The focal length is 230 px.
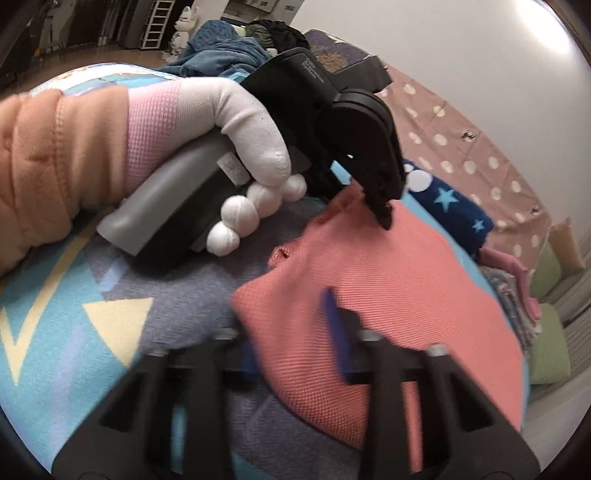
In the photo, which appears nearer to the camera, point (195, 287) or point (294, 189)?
point (195, 287)

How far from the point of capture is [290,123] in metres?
0.114

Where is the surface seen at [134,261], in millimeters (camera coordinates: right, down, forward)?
(-80, 14, 91)

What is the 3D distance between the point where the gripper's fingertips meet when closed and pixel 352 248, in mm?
54

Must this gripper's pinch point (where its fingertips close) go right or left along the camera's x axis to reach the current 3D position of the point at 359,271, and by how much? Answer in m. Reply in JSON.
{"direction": "right", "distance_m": 0.041}

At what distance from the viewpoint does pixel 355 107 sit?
97 mm

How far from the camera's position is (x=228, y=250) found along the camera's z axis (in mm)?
106

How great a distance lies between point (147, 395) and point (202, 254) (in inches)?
3.09

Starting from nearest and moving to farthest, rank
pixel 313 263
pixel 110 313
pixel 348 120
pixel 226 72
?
pixel 110 313 → pixel 348 120 → pixel 313 263 → pixel 226 72

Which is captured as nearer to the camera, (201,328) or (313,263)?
(201,328)

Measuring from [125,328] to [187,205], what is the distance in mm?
62

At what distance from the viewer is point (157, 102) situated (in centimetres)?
7.1

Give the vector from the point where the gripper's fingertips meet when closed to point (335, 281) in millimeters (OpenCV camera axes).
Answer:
(22, -9, 1)

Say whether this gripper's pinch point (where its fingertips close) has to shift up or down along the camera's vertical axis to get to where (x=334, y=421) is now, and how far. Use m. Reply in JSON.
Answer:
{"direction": "down", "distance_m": 0.046}

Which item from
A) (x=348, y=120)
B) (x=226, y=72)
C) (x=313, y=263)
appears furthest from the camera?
(x=226, y=72)

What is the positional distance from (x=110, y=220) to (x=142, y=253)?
0.80 inches

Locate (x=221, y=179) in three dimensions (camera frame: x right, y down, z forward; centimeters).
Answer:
(-3.4, -2.5, 9.9)

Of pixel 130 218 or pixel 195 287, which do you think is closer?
pixel 130 218

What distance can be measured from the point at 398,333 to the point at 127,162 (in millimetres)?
174

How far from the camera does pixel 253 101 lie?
90 millimetres

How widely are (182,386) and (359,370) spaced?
6.1cm

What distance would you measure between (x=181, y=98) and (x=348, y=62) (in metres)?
1.349

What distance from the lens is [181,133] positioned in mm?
82

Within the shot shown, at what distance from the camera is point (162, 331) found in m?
0.078

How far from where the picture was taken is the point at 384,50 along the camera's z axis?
95.9cm

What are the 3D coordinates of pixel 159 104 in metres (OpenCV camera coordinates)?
(-0.058, -0.055, 0.072)

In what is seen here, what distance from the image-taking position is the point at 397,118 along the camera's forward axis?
0.895 metres
